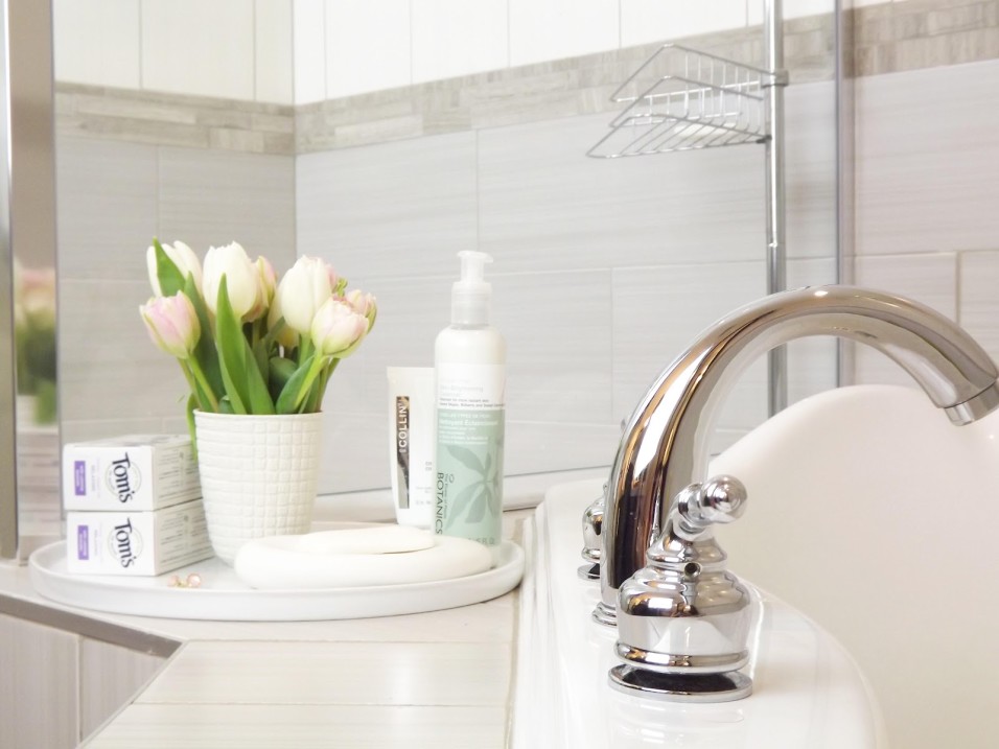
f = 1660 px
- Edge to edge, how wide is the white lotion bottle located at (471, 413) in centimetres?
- I'd estimate 4.1 centimeters.
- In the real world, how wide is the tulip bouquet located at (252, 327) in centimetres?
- I'd estimate 13.5 centimeters.
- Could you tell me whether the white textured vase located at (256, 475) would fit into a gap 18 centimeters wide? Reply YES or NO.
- YES
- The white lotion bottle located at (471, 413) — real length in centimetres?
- Looks like 19.4 centimeters.
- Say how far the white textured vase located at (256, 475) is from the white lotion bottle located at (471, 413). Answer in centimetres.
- About 13.9 centimeters apart.
